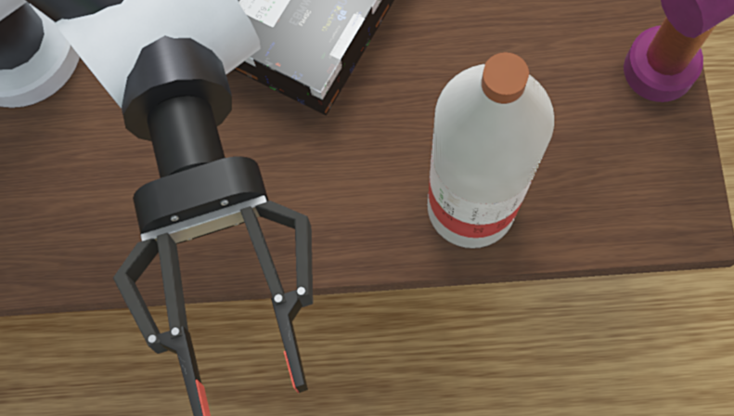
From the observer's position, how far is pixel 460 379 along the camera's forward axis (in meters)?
1.446

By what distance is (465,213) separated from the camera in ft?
2.454

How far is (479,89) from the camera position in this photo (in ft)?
1.955

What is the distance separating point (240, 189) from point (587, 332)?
102.0cm

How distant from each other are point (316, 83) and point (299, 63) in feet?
0.090

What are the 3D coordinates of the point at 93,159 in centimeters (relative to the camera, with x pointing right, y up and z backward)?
(-28.4, 5.1, -90.3)

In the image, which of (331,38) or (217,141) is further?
(331,38)

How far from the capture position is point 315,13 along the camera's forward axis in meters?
0.871

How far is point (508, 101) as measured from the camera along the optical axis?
58.1 cm

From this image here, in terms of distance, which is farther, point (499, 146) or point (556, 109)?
point (556, 109)

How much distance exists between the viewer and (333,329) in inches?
58.17

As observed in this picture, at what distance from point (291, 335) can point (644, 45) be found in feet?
1.716

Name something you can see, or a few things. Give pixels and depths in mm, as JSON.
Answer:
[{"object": "bottle", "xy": [486, 149], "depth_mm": 621}]

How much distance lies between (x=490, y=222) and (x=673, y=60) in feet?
0.810

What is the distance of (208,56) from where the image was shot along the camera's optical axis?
616 mm

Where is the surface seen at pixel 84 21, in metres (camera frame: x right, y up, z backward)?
(-0.196, 0.129, -0.603)

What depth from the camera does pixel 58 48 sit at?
0.901 m
